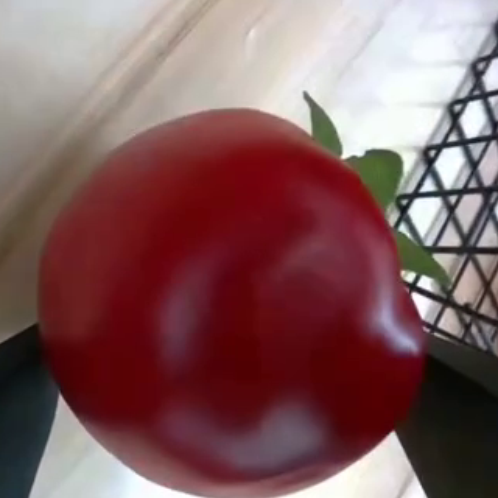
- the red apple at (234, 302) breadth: 5.6 cm
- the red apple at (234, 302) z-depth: 6.8 cm
